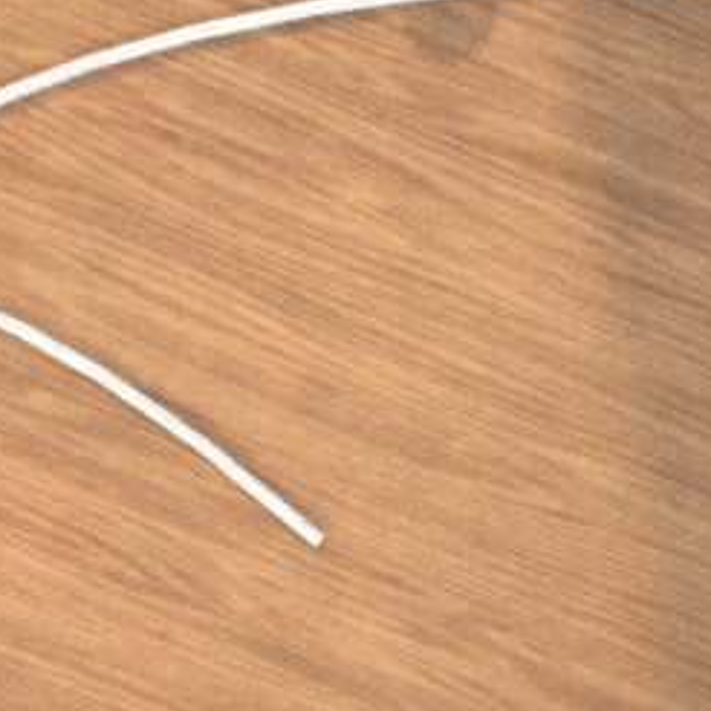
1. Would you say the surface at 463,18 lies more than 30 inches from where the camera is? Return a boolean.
False
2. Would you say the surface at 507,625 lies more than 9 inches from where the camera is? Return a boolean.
True
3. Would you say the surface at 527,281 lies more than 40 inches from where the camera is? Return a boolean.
False
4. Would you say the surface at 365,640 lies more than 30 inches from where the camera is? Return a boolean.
False
